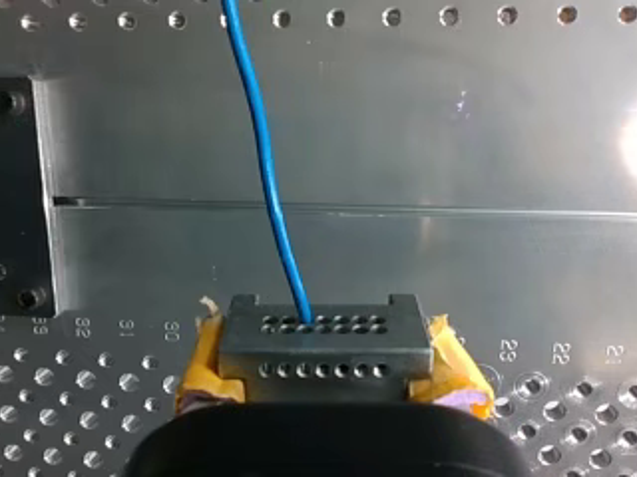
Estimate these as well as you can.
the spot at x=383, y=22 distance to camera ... 21.9 cm
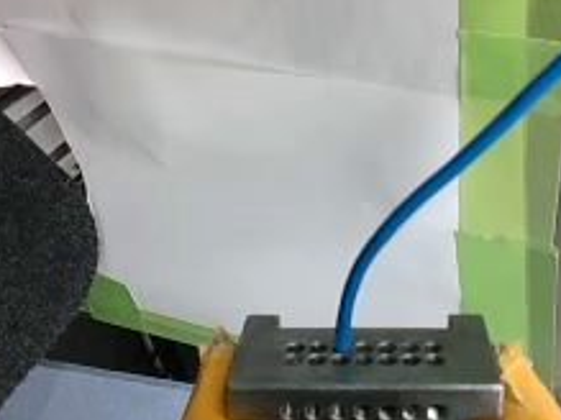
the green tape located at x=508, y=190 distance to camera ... 29.9 cm
